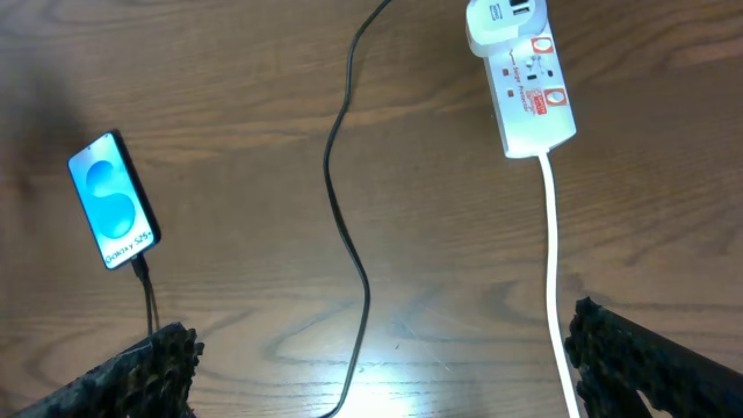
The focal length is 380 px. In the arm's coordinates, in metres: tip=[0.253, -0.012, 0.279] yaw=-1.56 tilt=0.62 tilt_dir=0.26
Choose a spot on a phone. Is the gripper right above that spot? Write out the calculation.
Phone: pixel (124, 228)
Where the gripper would land: (419, 291)
Gap right in the image ≈ -0.337 m
Gap up in the image ≈ 0.065 m
Image right, in the arm's axes = (cos(yaw), sin(yaw)) = (cos(-1.56), sin(-1.56)) = (0.011, -1.000)
Image up, in the arm's axes = (-sin(yaw), cos(yaw)) = (1.000, 0.011)
Move = gap right × image right + gap up × image up = -0.337 × (0.011, -1.000) + 0.065 × (1.000, 0.011) = (0.061, 0.338) m
Target = tip + move = (0.253, -0.012) + (0.061, 0.338) = (0.314, 0.326) m
Length of the move = √(0.061² + 0.338²) = 0.343 m
Lined up (within 0.02 m)? 0.343 ≥ 0.02, so no
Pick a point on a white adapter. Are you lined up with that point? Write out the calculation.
White adapter: pixel (509, 30)
Where the gripper would land: (419, 291)
Gap right in the image ≈ 0.087 m
Gap up in the image ≈ 0.233 m
Image right, in the arm's axes = (cos(yaw), sin(yaw)) = (cos(-1.56), sin(-1.56)) = (0.011, -1.000)
Image up, in the arm's axes = (-sin(yaw), cos(yaw)) = (1.000, 0.011)
Move = gap right × image right + gap up × image up = 0.087 × (0.011, -1.000) + 0.233 × (1.000, 0.011) = (0.234, -0.084) m
Target = tip + move = (0.253, -0.012) + (0.234, -0.084) = (0.487, -0.096) m
Length of the move = √(0.234² + (-0.084)²) = 0.249 m
Lined up (within 0.02 m)? 0.249 ≥ 0.02, so no
